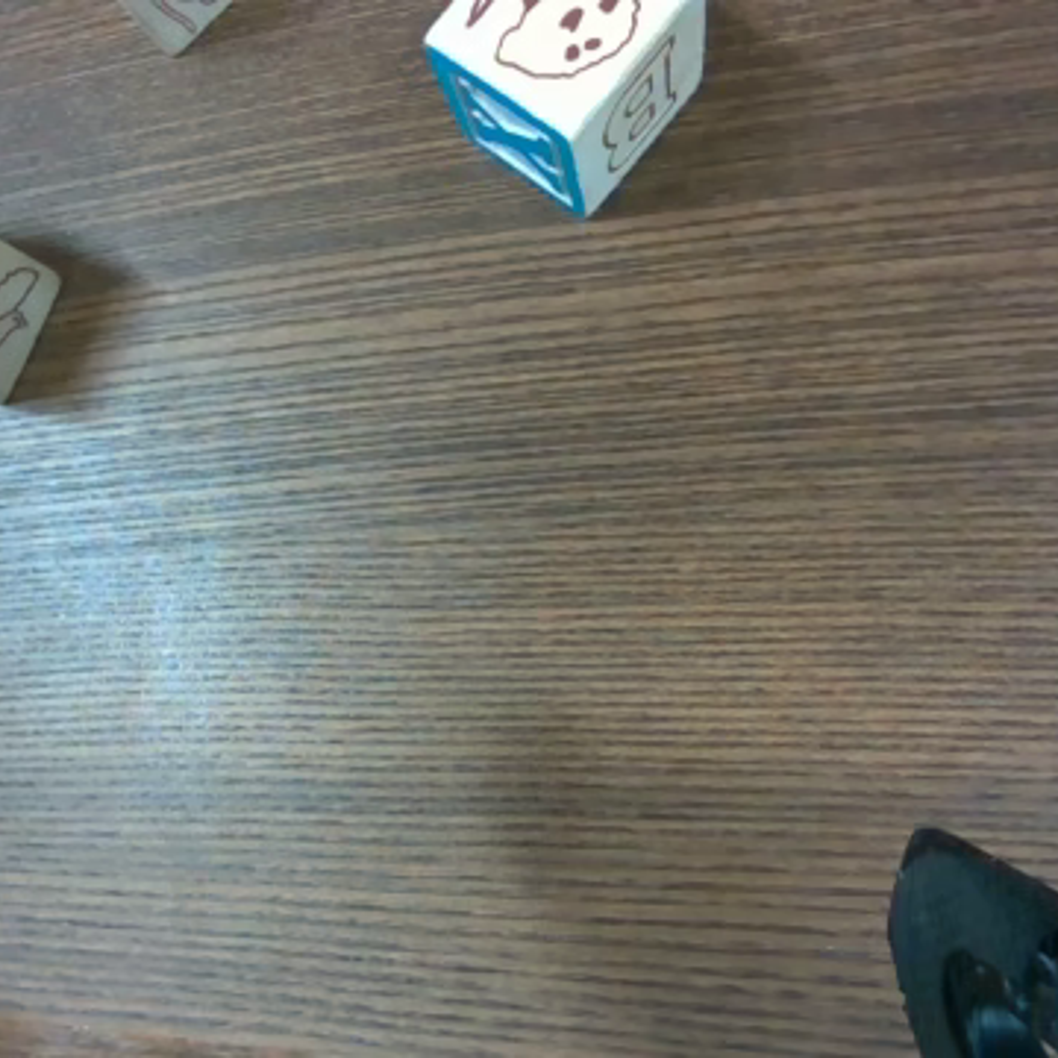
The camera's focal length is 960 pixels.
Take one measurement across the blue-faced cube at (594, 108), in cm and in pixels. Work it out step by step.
Physical span ≈ 3.7 cm
Edge pixels: (451, 108), (680, 108)
Span in the image = 680 - 451 = 229 px
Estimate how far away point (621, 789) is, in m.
0.15
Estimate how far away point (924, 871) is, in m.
0.09
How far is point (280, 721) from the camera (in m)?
0.17
